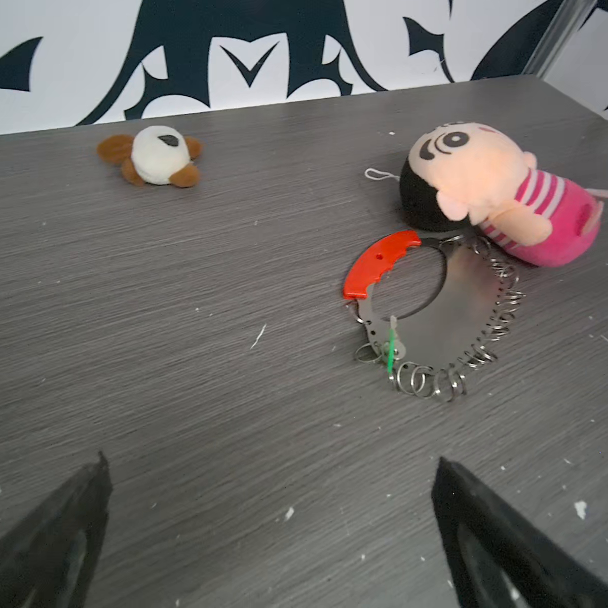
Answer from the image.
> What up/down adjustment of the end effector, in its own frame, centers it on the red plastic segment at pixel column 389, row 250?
Down by 3.0 centimetres
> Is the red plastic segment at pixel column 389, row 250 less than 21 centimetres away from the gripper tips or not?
No
